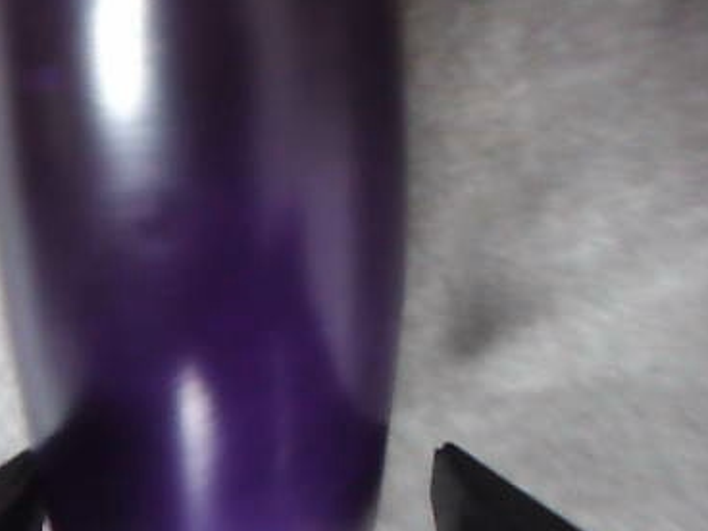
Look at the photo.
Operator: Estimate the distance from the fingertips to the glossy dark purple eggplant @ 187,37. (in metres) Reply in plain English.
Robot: The distance separating the glossy dark purple eggplant @ 187,37 from the fingertips is 0.066 m.
